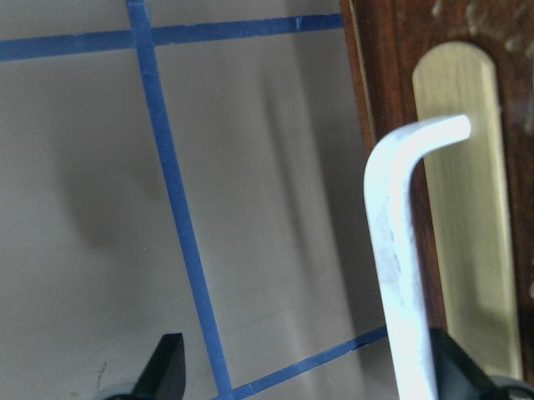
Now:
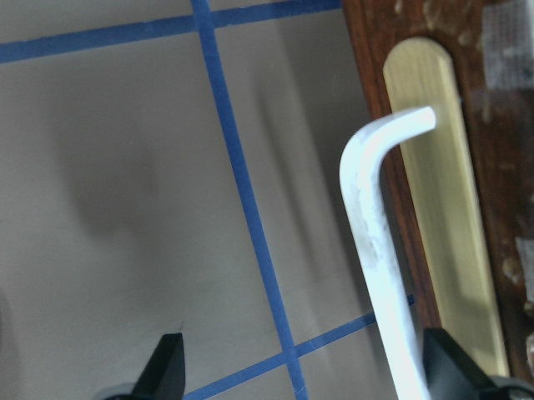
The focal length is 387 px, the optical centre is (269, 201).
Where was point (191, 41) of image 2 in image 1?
[127, 58]
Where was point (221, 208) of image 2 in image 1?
[154, 240]
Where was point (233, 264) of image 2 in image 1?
[165, 300]
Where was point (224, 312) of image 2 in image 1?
hidden
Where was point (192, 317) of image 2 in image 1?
[116, 358]
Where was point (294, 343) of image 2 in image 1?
[233, 386]
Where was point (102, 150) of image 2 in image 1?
[17, 172]
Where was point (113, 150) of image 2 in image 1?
[30, 173]
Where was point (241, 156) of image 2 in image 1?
[179, 184]
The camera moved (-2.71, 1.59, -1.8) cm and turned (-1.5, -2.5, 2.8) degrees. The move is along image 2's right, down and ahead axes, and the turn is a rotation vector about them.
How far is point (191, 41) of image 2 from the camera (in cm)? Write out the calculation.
In image 1: (127, 58)
Lens distortion: small
With the camera's turn undone = (127, 58) rotated by (1.5, 2.5, -2.8) degrees = (138, 55)
Parallax in x = 138 - 191 = -53 px
Pixels from centre = 138 - 269 = -131 px
Depth = (focal length * move right - pixels from centre * move ahead) / parallax = (387 * (-2.71) - (-131) * (-1.8)) / (-53) = (-1048.77 - 235.8) / (-53) = -1284.57 / (-53) = 24.2 cm
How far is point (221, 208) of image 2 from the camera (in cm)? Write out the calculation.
In image 1: (154, 240)
Lens distortion: small
With the camera's turn undone = (154, 240) rotated by (1.5, 2.5, -2.8) degrees = (174, 234)
Parallax in x = 174 - 221 = -47 px
Pixels from centre = 174 - 269 = -95 px
Depth = (focal length * move right - pixels from centre * move ahead) / parallax = (387 * (-2.71) - (-95) * (-1.8)) / (-47) = (-1048.77 - 171) / (-47) = -1219.77 / (-47) = 26.0 cm
